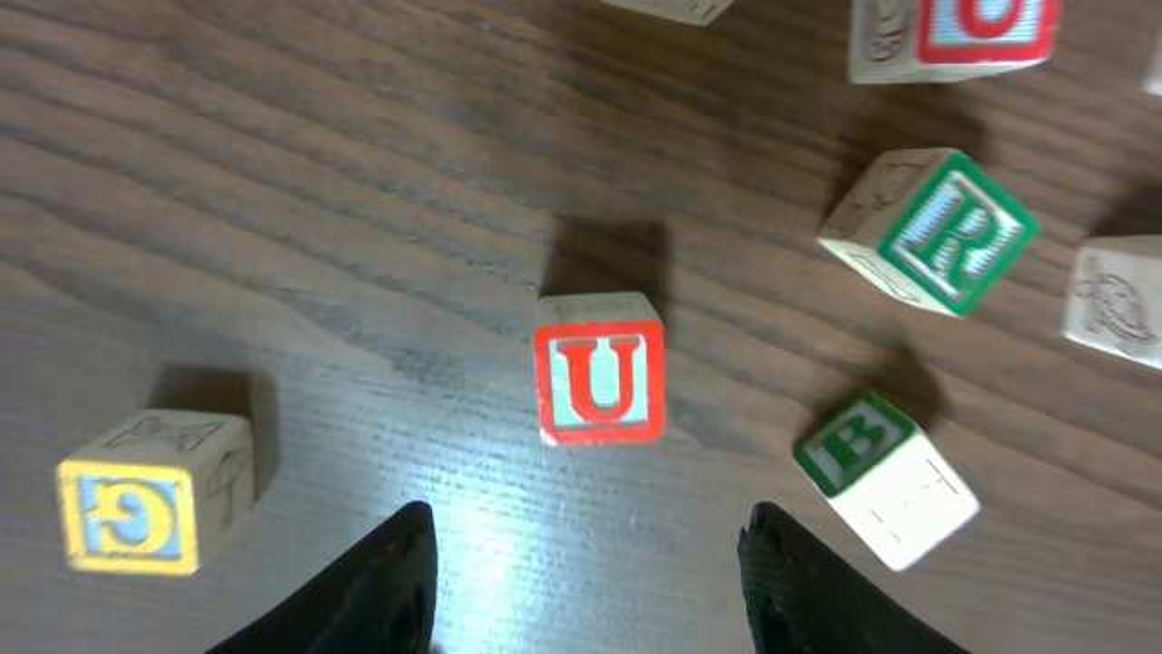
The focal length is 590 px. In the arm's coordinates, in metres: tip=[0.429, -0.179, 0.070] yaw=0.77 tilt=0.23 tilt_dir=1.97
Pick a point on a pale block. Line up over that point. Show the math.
Pale block: pixel (1115, 284)
Going straight down, the gripper lands at: (566, 424)
Gap right in the image ≈ 0.147 m
Gap up in the image ≈ 0.031 m
Image right, in the arm's axes = (cos(yaw), sin(yaw)) = (cos(0.77), sin(0.77)) = (0.718, 0.696)
Image up, in the arm's axes = (-sin(yaw), cos(yaw)) = (-0.696, 0.718)
Move = gap right × image right + gap up × image up = 0.147 × (0.718, 0.696) + 0.031 × (-0.696, 0.718) = (0.084, 0.125) m
Target = tip + move = (0.429, -0.179) + (0.084, 0.125) = (0.513, -0.054) m
Distance to move = √(0.084² + 0.125²) = 0.151 m
Already lined up (within 0.02 m)? 0.151 ≥ 0.02, so no
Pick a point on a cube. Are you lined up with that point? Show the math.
Cube: pixel (600, 336)
Going straight down, the gripper lands at: (566, 424)
Gap right in the image ≈ 0.007 m
Gap up in the image ≈ 0.022 m
Image right, in the arm's axes = (cos(yaw), sin(yaw)) = (cos(0.77), sin(0.77)) = (0.718, 0.696)
Image up, in the arm's axes = (-sin(yaw), cos(yaw)) = (-0.696, 0.718)
Move = gap right × image right + gap up × image up = 0.007 × (0.718, 0.696) + 0.022 × (-0.696, 0.718) = (-0.010, 0.021) m
Target = tip + move = (0.429, -0.179) + (-0.010, 0.021) = (0.419, -0.158) m
Distance to move = √((-0.010)² + 0.021²) = 0.023 m
Lined up (within 0.02 m)? 0.023 ≥ 0.02, so no
